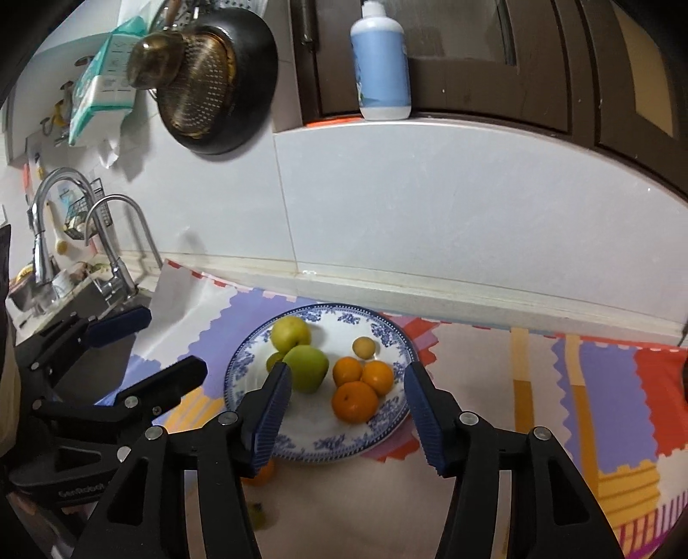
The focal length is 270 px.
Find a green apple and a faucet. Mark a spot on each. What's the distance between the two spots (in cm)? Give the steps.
Green apple: pixel (309, 365), depth ≈ 24.8 cm
Faucet: pixel (120, 282), depth ≈ 47.3 cm
Offset in the image plane ≈ 53.2 cm
Depth offset = 47.3 - 24.8 = 22.5 cm
Total distance = √(offset in the image plane² + depth offset²) = √(53.2² + 22.5²) = 57.8 cm
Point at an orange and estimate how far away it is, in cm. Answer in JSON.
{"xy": [354, 400], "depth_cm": 22.1}
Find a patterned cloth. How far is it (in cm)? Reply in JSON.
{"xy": [321, 519], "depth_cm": 16.0}
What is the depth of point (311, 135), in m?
0.260
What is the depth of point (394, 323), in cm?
32.4
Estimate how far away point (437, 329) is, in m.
0.319
